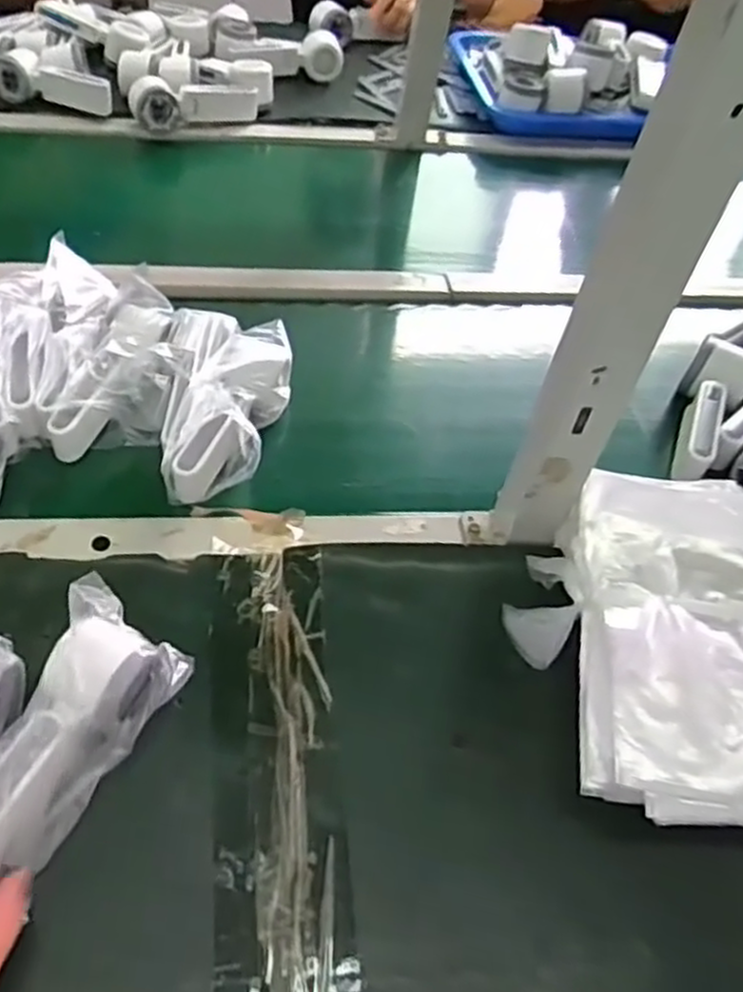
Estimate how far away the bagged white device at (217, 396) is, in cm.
63.8
